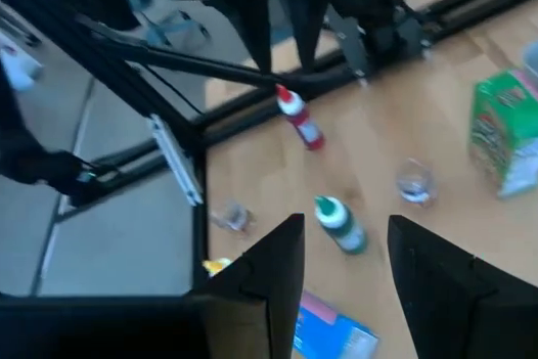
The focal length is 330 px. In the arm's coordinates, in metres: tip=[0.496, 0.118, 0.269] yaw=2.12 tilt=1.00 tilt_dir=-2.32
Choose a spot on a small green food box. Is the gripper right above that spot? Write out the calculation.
Small green food box: at (513, 135)
Where the gripper would land: (440, 336)
Gap right in the image ≈ 0.096 m
Gap up in the image ≈ 0.134 m
Image right, in the arm's axes = (cos(yaw), sin(yaw)) = (cos(2.12), sin(2.12)) = (-0.522, 0.853)
Image up, in the arm's axes = (-sin(yaw), cos(yaw)) = (-0.853, -0.522)
Move = gap right × image right + gap up × image up = 0.096 × (-0.522, 0.853) + 0.134 × (-0.853, -0.522) = (-0.164, 0.012) m
Target = tip + move = (0.496, 0.118) + (-0.164, 0.012) = (0.332, 0.130) m
Length of the move = √((-0.164)² + 0.012²) = 0.164 m
Lined up (within 0.02 m)? 0.164 ≥ 0.02, so no
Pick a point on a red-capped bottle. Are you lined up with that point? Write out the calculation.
Red-capped bottle: at (301, 118)
Where the gripper would land: (440, 336)
Gap right in the image ≈ -0.122 m
Gap up in the image ≈ 0.262 m
Image right, in the arm's axes = (cos(yaw), sin(yaw)) = (cos(2.12), sin(2.12)) = (-0.522, 0.853)
Image up, in the arm's axes = (-sin(yaw), cos(yaw)) = (-0.853, -0.522)
Move = gap right × image right + gap up × image up = -0.122 × (-0.522, 0.853) + 0.262 × (-0.853, -0.522) = (-0.160, -0.241) m
Target = tip + move = (0.496, 0.118) + (-0.160, -0.241) = (0.336, -0.123) m
Length of the move = √((-0.160)² + (-0.241)²) = 0.289 m
Lined up (within 0.02 m)? 0.289 ≥ 0.02, so no
